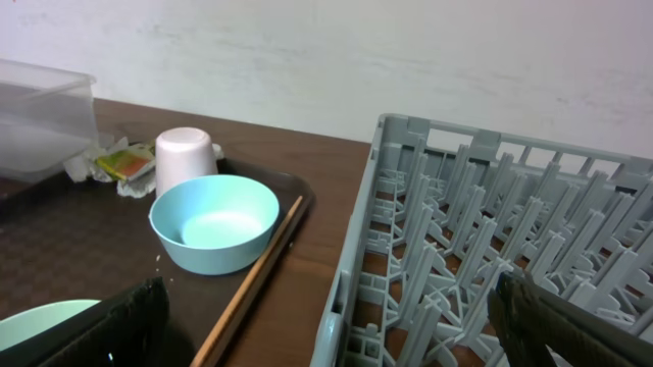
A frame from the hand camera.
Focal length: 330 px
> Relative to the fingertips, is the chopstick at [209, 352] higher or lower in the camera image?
lower
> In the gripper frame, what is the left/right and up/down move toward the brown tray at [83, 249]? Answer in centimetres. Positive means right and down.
-23.1, +11.8
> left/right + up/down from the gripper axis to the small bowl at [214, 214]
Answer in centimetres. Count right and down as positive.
-12.4, +11.6
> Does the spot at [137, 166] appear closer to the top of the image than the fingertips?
yes
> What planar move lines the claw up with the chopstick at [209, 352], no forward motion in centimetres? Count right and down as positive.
-8.3, +14.0
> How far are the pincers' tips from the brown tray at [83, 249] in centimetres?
31.8
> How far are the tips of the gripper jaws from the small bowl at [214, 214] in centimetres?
30.3
